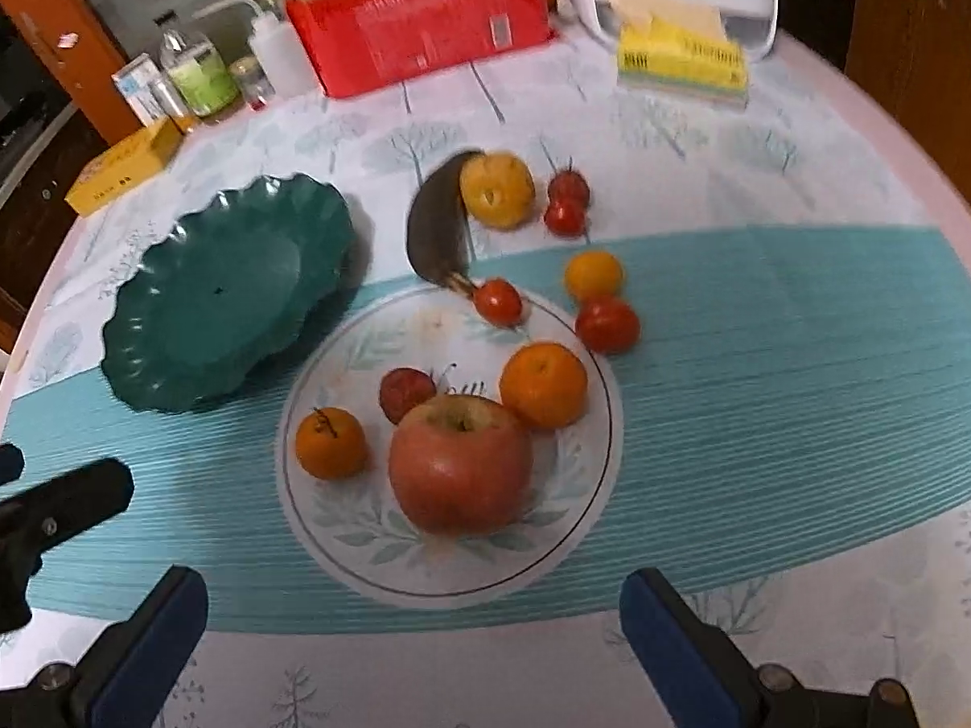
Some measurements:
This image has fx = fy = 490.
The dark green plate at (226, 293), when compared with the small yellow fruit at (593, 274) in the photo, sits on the left.
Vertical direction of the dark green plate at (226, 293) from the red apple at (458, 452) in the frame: up
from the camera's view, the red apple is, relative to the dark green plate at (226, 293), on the right.
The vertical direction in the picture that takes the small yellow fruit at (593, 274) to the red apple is down.
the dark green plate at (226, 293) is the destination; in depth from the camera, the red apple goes farther
